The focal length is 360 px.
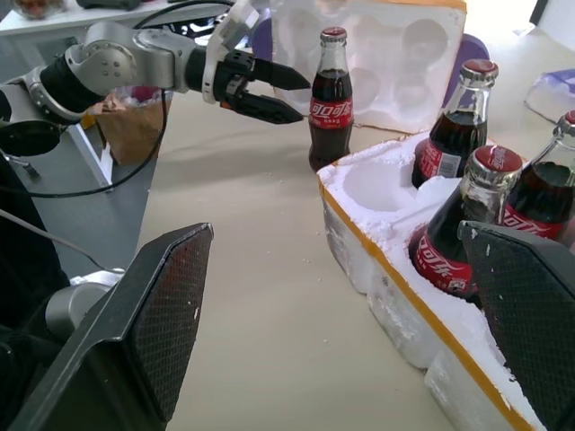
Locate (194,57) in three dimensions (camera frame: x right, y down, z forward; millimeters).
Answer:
(-98, -175, 390)

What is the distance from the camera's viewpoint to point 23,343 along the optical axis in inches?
14.95

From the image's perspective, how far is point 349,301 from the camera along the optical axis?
34.3 cm

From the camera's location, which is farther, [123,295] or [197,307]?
[197,307]

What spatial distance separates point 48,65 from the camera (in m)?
0.383

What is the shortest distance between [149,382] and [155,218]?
0.404m

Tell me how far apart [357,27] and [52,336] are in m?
0.537

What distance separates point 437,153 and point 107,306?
0.313m

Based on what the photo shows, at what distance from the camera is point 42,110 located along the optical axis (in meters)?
0.393

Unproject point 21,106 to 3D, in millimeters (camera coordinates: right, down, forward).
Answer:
(-285, -118, 380)

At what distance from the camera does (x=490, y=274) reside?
87 millimetres

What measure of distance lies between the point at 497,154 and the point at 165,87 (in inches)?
13.62

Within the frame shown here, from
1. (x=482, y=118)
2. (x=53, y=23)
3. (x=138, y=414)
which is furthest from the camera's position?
(x=53, y=23)

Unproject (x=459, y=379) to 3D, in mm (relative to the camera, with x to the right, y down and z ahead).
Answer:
(111, 104, 222)

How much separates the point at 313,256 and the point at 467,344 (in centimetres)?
19.4

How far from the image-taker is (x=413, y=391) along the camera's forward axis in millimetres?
282

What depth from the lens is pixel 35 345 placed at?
0.388 metres

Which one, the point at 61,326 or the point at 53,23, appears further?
the point at 53,23

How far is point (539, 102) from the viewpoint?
540mm

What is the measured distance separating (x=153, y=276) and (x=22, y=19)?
58.56 inches

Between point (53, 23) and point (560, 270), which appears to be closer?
point (560, 270)

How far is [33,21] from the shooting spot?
1.106 meters

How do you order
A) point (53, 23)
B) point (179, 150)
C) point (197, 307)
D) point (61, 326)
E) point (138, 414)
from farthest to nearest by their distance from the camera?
point (53, 23)
point (179, 150)
point (61, 326)
point (197, 307)
point (138, 414)
